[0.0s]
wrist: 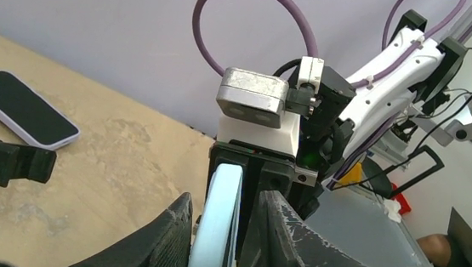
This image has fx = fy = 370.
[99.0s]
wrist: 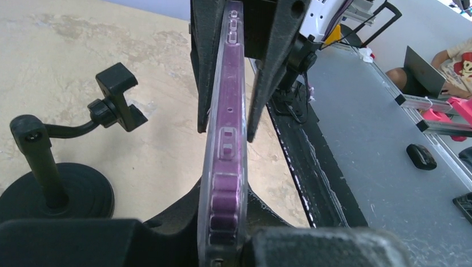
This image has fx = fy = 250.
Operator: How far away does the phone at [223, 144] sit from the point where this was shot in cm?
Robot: 6.2 cm or so.
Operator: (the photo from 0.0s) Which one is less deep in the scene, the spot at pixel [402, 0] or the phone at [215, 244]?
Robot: The phone at [215, 244] is nearer the lens.
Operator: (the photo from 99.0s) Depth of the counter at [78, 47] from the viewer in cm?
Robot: Maybe 46.5 cm.
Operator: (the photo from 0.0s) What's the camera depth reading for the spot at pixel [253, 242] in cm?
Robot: Depth: 24.4 cm.
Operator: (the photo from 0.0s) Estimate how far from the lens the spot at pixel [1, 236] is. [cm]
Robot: Around 38.1 cm.
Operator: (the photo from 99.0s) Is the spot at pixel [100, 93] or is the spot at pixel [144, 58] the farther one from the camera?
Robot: The spot at pixel [144, 58] is further away.
